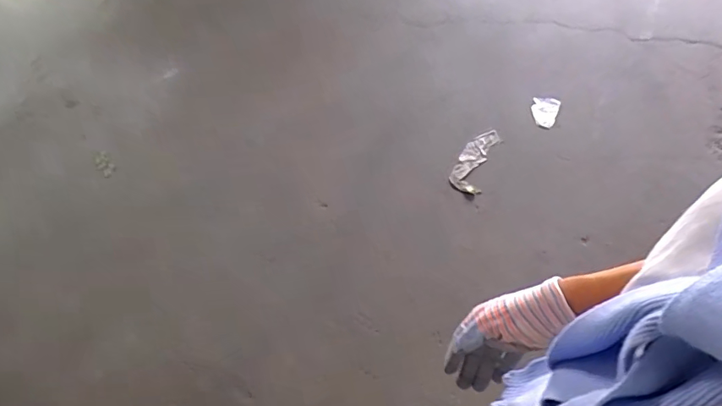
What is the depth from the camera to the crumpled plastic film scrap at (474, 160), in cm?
179.4
